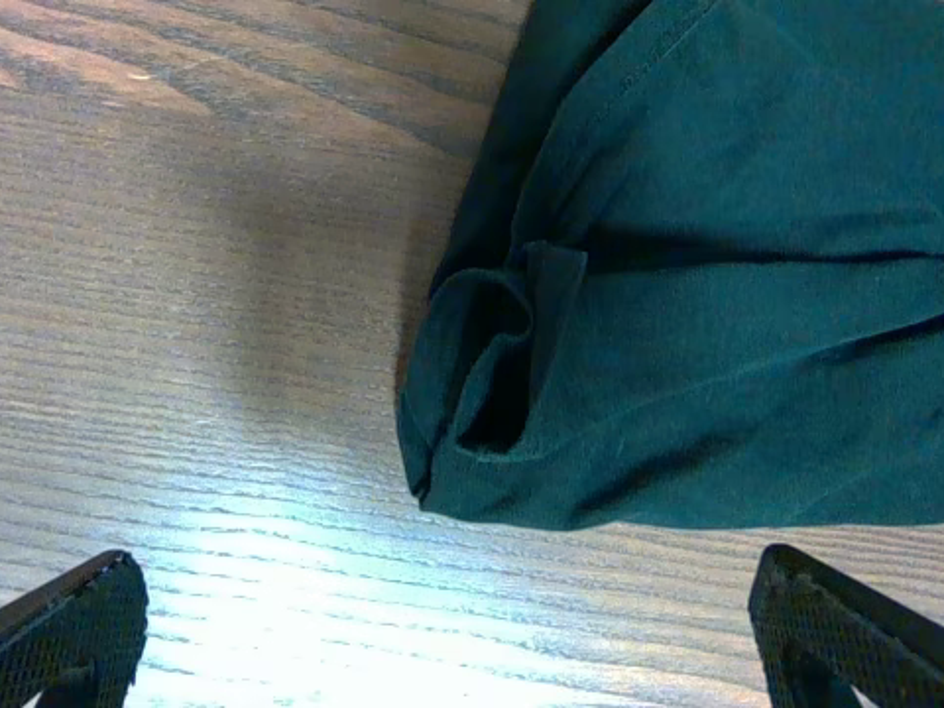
Please find the distance between the garment at column 738, row 343 and the gripper's fingertips. 16.8 cm in a straight line.
